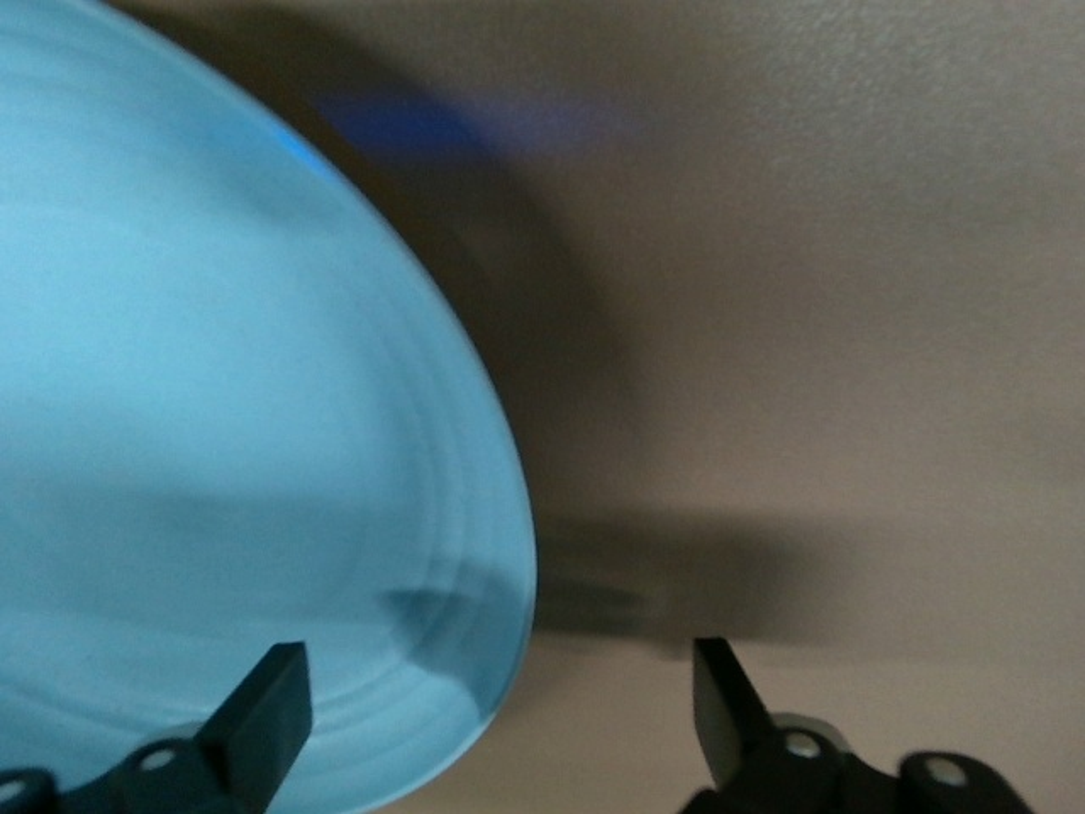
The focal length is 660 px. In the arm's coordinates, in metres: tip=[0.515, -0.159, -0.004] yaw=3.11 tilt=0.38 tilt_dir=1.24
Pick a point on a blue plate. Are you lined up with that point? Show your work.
Blue plate: at (222, 426)
Spot straight below the gripper: (503, 648)
Offset right in the image ≈ -0.060 m
Offset up in the image ≈ 0.061 m
Image right, in the arm's axes = (cos(yaw), sin(yaw)) = (cos(3.11), sin(3.11)) = (-1.000, 0.032)
Image up, in the arm's axes = (-sin(yaw), cos(yaw)) = (-0.032, -1.000)
Move = offset right × image right + offset up × image up = -0.060 × (-1.000, 0.032) + 0.061 × (-0.032, -1.000) = (0.058, -0.063) m
Target = tip + move = (0.515, -0.159) + (0.058, -0.063) = (0.573, -0.222) m
Length of the move = √(0.058² + (-0.063)²) = 0.086 m
Lined up (within 0.02 m)? 0.086 ≥ 0.02, so no
